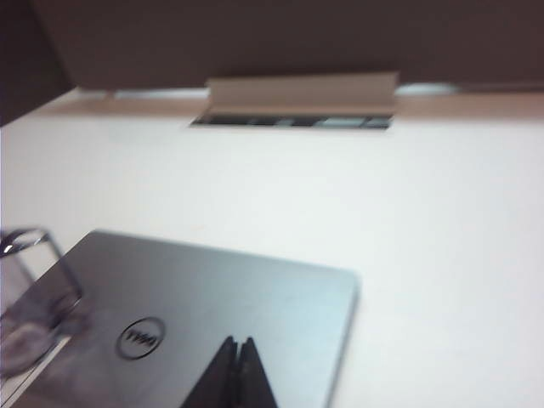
**Question:** You're trying to reach the cup. Move left or right?
**Answer:** It's left for the cup.

**Question:** Looking down the gripper's axis, how far ahead of the tips is the cup?
**Answer:** The cup: 17.9 cm.

**Question:** How far apart are the jaw tips and the Dell logo?
**Answer:** About 26.3 cm.

